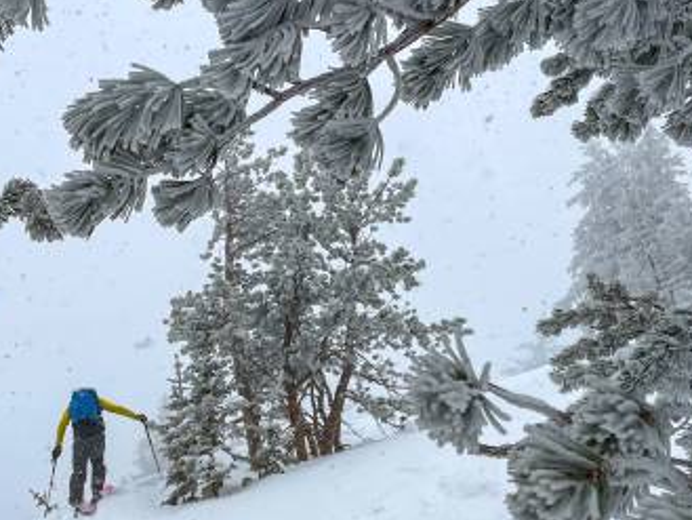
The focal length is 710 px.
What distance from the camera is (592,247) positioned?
28.5 meters

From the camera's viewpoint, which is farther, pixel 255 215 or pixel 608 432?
pixel 255 215

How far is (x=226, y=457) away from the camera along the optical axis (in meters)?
16.1

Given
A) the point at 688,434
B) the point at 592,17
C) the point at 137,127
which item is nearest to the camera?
the point at 137,127

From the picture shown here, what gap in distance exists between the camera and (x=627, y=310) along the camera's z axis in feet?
20.1

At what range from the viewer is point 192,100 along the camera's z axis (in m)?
1.73

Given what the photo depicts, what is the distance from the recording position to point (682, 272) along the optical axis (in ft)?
83.5

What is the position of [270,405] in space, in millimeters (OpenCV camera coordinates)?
(-1946, 3681, 17658)

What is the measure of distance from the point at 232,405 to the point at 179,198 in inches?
567

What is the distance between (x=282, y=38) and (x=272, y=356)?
15.2 meters

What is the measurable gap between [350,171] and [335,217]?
14.1 metres

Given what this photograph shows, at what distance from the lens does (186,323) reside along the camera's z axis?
16.1 m

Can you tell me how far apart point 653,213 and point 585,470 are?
2652 cm

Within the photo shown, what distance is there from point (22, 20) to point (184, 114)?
419mm

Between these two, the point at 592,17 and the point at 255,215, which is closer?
the point at 592,17

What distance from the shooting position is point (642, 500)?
1.26 meters

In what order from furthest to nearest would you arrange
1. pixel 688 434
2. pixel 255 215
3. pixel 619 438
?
pixel 255 215 > pixel 688 434 > pixel 619 438

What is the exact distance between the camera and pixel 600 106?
4.85 metres

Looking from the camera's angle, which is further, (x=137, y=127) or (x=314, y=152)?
(x=314, y=152)

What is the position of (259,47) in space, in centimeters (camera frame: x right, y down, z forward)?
(-21, -46, 167)

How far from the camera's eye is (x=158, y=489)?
16692 millimetres

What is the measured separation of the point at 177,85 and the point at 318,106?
0.57m

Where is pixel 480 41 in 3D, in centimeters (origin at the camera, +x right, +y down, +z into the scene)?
(42, -71, 266)
